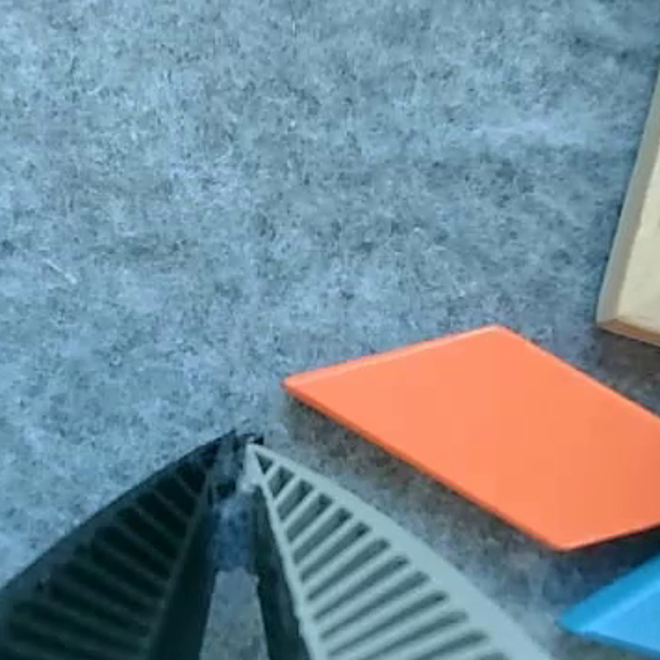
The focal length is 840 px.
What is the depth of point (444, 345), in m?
0.12
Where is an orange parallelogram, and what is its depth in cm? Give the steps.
Position in the image: (479, 408)
Endpoints: (485, 508), (568, 366)
Apparent size = sqrt((568 - 485)^2 + (508 - 366)^2) = 164 px
Real size ≈ 2.5 cm
Depth = focal length * real size / apparent size = 840 * 2.5 / 164 = 12.8 cm
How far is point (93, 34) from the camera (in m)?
0.14
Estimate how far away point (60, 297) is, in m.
0.13
